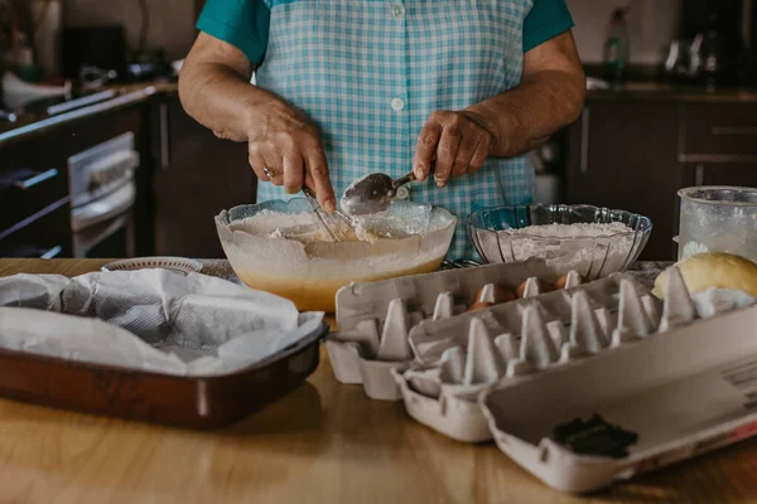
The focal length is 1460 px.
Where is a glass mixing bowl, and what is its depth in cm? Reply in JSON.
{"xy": [329, 258], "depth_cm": 151.4}
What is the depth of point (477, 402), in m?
1.223
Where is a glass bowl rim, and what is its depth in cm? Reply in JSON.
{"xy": [297, 199], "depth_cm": 171.9}
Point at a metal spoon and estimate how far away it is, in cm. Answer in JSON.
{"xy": [372, 193], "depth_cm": 160.6}
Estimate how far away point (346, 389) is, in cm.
136.4
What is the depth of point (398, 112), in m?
1.988
